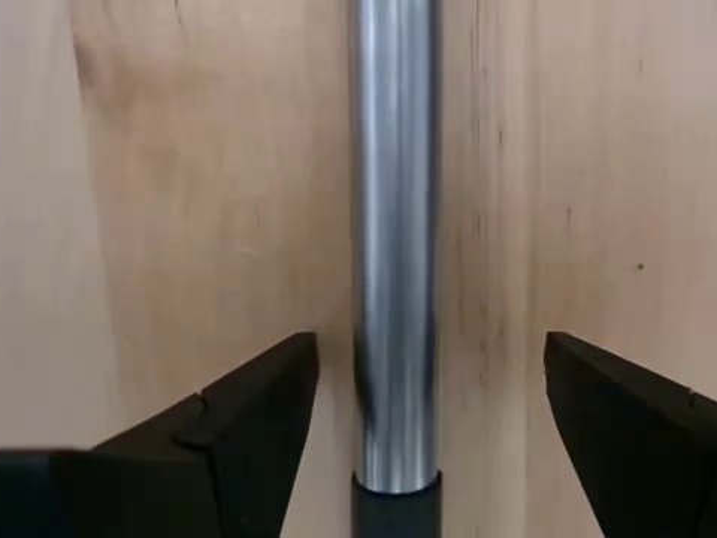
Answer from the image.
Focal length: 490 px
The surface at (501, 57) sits 10.1 centimeters from the camera.
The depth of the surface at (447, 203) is 10.5 centimeters.
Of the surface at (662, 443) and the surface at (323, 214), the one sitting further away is the surface at (323, 214).
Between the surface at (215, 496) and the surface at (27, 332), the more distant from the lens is the surface at (27, 332).
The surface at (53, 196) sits 10.2 centimeters from the camera.
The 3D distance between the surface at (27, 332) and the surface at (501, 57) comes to 11.6 centimeters.
